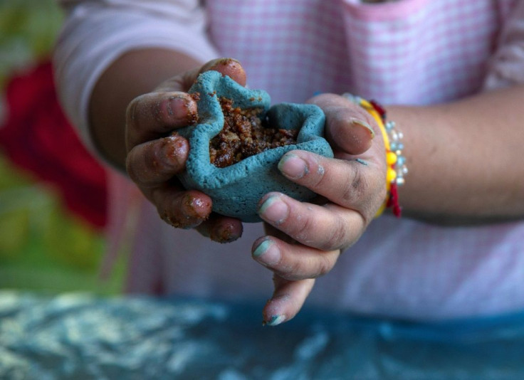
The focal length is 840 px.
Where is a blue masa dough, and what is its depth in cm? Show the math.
Location: (255, 168)
Endpoints: (178, 175), (323, 125)
Apparent span = √((323 - 178)² + (175 - 125)²) = 153 px
Actual span ≈ 7.0 cm
Depth = focal length · actual span / apparent span = 840 · 7.0 / 153 = 38.4 cm
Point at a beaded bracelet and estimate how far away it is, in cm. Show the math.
Location: (391, 152)
Endpoints: (374, 101), (399, 216)
Apparent span = √((399 - 374)² + (216 - 101)²) = 118 px
Actual span ≈ 6.3 cm
Depth = focal length · actual span / apparent span = 840 · 6.3 / 118 = 44.8 cm
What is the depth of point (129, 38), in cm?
52.7
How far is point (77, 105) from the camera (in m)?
0.53
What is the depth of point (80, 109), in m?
0.53
